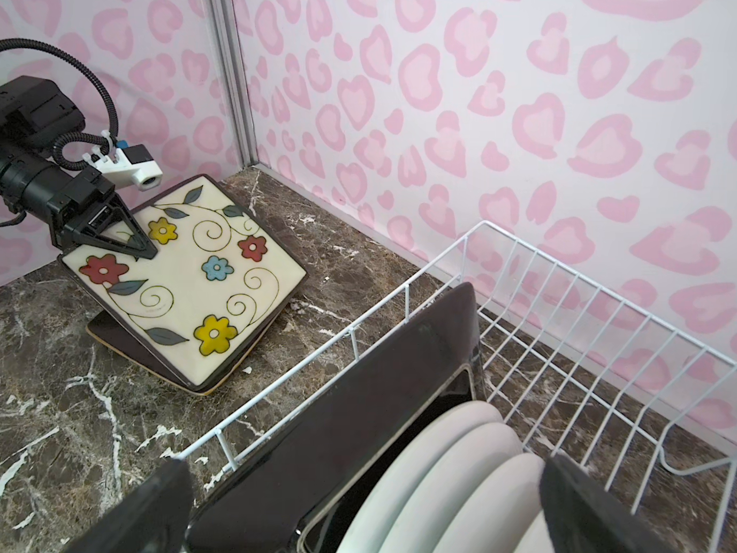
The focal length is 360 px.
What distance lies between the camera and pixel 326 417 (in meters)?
0.186

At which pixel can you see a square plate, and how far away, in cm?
(353, 422), 19.3 cm

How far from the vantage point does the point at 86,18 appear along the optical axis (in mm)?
505

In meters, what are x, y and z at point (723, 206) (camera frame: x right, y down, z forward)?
(0.329, -0.060, 0.337)

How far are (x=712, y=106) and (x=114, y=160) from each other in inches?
24.56

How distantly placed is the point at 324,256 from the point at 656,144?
43.1 centimetres

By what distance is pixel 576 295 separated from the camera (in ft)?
1.542

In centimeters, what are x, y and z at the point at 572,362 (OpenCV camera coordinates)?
(26.9, 10.6, 48.0)

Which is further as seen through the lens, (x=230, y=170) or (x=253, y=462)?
(x=230, y=170)

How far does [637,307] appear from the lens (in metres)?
0.388

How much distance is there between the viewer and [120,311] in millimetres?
398

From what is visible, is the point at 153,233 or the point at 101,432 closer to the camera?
the point at 101,432

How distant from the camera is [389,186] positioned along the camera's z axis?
0.587 m

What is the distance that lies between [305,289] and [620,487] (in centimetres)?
43.2

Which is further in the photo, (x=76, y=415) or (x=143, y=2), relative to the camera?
(x=143, y=2)

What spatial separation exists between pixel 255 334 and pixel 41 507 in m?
0.244

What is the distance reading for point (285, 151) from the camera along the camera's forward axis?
723mm

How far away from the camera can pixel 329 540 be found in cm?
19.1
